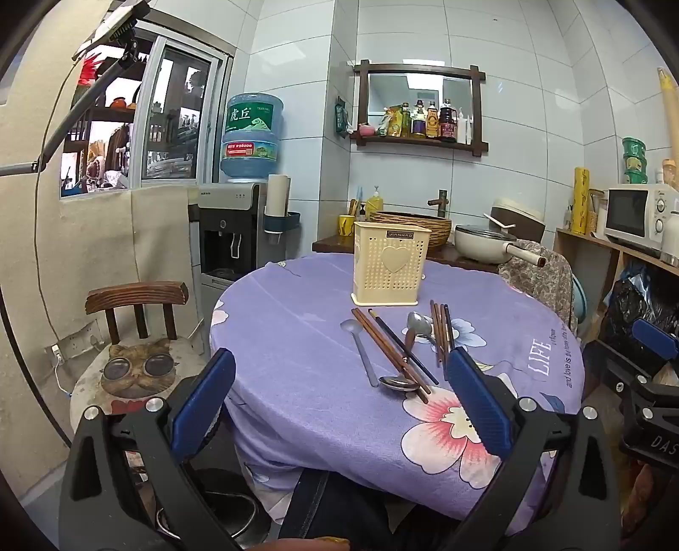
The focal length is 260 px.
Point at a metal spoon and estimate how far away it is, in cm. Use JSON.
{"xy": [397, 383], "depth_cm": 26.0}
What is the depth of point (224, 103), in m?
1.02
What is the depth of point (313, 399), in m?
0.25
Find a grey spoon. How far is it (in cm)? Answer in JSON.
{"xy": [350, 326], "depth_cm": 41.4}
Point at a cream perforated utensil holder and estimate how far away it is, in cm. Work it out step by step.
Location: (390, 253)
Edge pixels: (354, 263), (423, 266)
Size in pixels = √((423 − 354)² + (266 − 263)²) = 69 px
Physical size ≈ 13.7 cm
Depth = focal length × physical size / size in pixels = 260 × 13.7 / 69 = 51.6 cm
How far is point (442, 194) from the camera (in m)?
1.24
